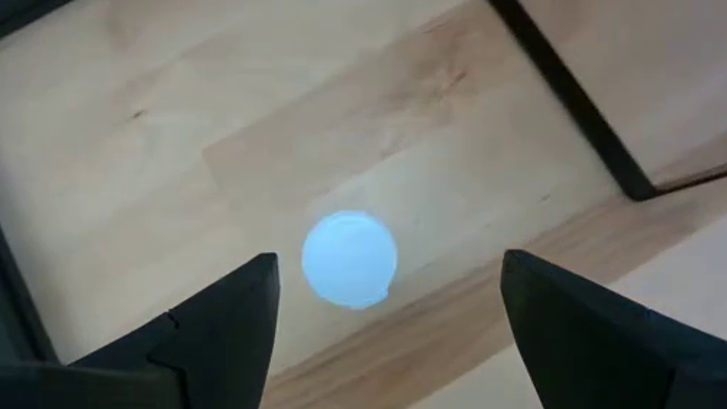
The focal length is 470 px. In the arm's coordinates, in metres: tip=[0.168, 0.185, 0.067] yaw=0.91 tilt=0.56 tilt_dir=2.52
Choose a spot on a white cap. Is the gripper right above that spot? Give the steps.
White cap: at (349, 258)
Going straight down, the gripper lands at: (386, 276)
Error right in the image ≈ -0.009 m
Error up in the image ≈ 0.004 m
Image right, in the arm's axes = (cos(yaw), sin(yaw)) = (cos(0.91), sin(0.91)) = (0.614, 0.790)
Image up, in the arm's axes = (-sin(yaw), cos(yaw)) = (-0.790, 0.614)
Move = error right × image right + error up × image up = -0.009 × (0.614, 0.790) + 0.004 × (-0.790, 0.614) = (-0.009, -0.005) m
Target = tip + move = (0.168, 0.185) + (-0.009, -0.005) = (0.159, 0.180) m
Length of the move = √((-0.009)² + (-0.005)²) = 0.010 m
Lined up (within 0.02 m)? 0.010 < 0.02, so yes
